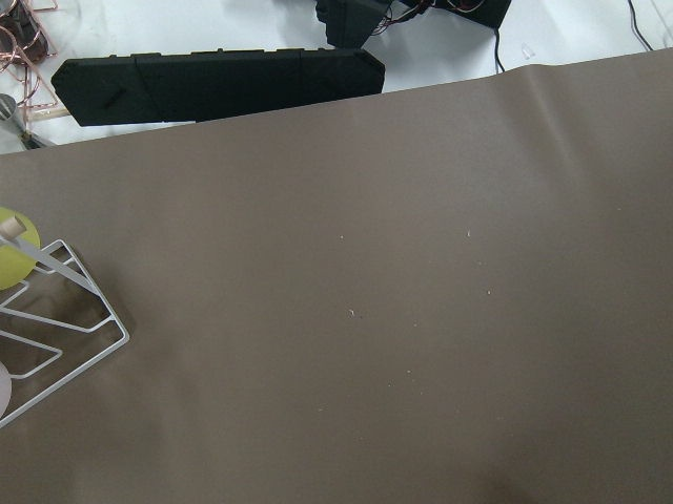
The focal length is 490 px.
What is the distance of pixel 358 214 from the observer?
0.558 meters

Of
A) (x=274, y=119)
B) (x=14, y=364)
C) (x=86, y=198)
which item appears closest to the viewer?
(x=14, y=364)

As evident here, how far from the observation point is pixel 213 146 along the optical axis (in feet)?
1.872

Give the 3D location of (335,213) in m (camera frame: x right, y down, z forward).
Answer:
(-0.001, -0.047, 0.557)

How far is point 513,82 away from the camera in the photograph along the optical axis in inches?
24.76

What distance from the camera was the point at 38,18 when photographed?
2.384 ft

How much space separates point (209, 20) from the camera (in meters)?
0.750

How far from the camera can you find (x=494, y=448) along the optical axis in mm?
490

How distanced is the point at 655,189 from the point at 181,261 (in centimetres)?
57.0

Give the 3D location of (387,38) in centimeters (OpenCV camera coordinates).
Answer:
(7.9, -34.0, 76.6)

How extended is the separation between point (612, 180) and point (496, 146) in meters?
0.147

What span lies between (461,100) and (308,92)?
0.633 ft

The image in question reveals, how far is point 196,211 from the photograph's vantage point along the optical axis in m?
0.544

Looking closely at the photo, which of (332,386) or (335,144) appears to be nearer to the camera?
(332,386)

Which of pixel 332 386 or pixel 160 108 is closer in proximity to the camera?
pixel 332 386

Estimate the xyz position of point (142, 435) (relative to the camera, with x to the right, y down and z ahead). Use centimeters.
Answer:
(-18.7, 17.4, 46.9)

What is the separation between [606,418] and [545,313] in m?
0.122

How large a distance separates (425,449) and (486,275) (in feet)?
0.650

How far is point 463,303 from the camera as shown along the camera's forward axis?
1.756ft

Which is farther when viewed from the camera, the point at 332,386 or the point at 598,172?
the point at 598,172

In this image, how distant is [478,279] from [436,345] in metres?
0.091

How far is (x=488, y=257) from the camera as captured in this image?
1.818 feet

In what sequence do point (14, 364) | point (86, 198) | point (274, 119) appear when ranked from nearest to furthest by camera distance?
point (14, 364) < point (86, 198) < point (274, 119)
